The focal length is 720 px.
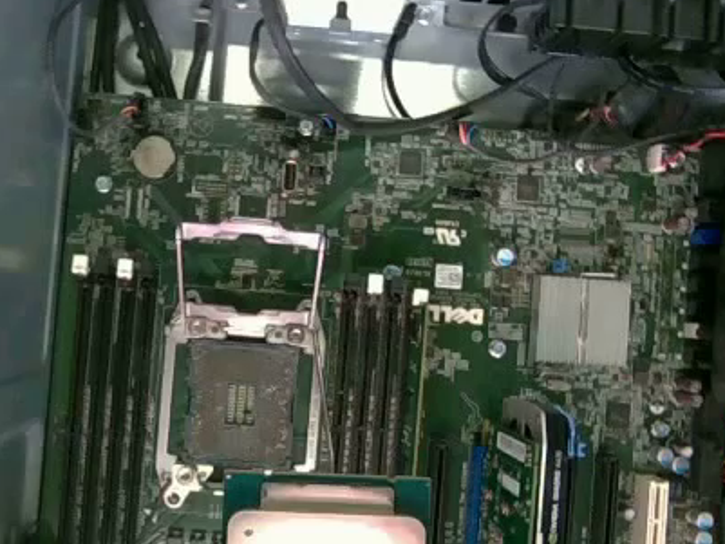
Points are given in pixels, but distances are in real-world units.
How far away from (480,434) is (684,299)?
121 millimetres

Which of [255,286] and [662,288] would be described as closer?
[255,286]

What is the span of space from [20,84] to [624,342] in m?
0.29

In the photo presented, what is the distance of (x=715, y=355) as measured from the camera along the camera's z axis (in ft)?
1.11

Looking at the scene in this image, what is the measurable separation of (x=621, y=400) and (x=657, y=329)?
0.04 meters

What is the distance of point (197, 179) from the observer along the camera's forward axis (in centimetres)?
33.8

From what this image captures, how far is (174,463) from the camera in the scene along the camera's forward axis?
1.077 feet

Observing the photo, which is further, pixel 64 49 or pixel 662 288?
pixel 662 288

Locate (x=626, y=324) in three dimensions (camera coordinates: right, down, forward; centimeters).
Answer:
(12.3, 2.5, 35.2)

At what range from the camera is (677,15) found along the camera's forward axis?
0.29m

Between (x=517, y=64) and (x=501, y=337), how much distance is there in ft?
0.46

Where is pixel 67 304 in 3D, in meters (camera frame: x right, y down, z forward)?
(-0.139, 0.015, 0.325)

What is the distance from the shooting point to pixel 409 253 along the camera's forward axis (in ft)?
1.15

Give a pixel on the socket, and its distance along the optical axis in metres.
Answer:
[237,365], 0.334 metres

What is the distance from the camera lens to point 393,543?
0.489ft

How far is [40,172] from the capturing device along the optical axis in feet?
0.97

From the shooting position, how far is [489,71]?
348 mm

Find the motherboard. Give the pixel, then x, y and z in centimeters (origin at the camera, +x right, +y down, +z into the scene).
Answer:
(521, 201), at (7.6, -3.4, 35.8)
